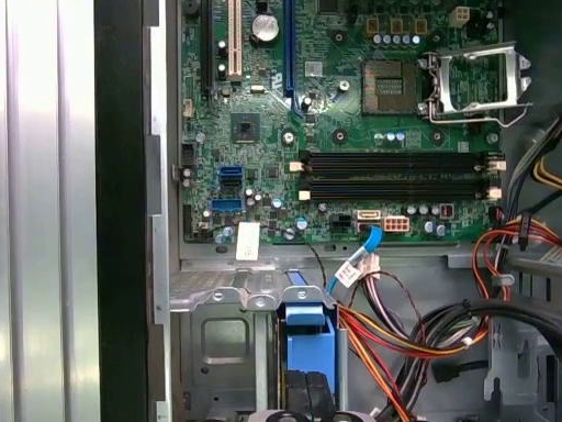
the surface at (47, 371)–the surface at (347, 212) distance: 10.5 inches
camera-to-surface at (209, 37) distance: 12.7 inches
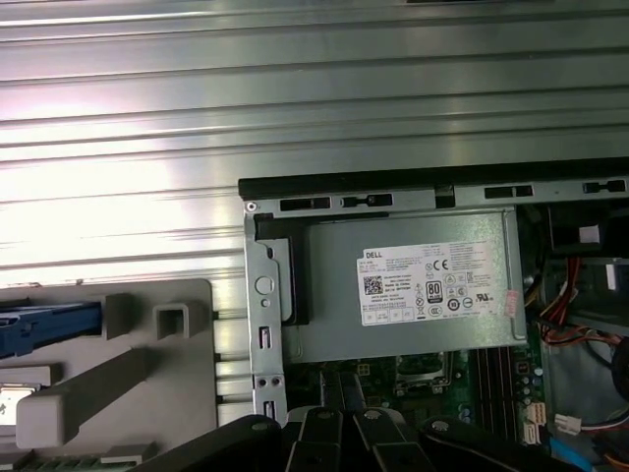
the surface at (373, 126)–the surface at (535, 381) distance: 11.0 inches
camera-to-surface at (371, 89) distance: 15.2 inches
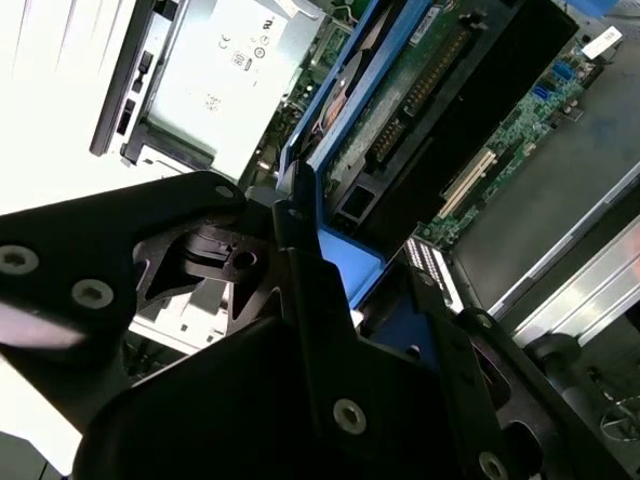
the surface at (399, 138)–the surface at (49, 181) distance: 19.6 inches
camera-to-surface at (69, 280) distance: 2.7 inches
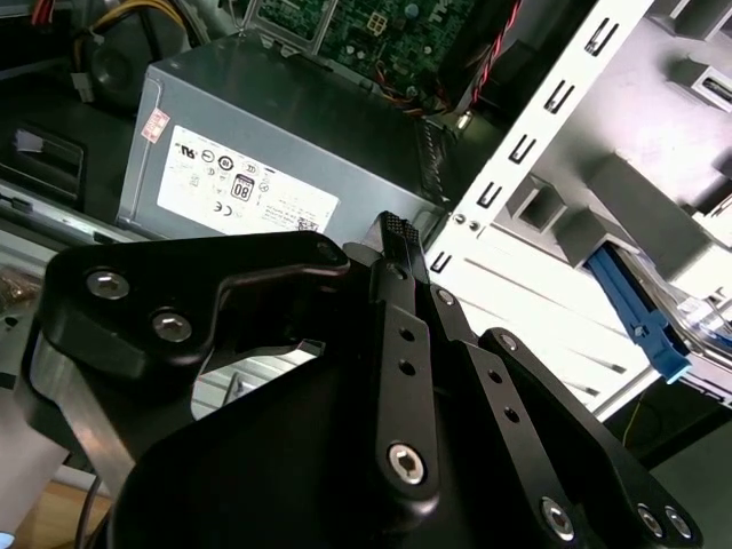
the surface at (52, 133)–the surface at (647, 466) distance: 87.2 inches
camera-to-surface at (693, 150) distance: 13.2 inches
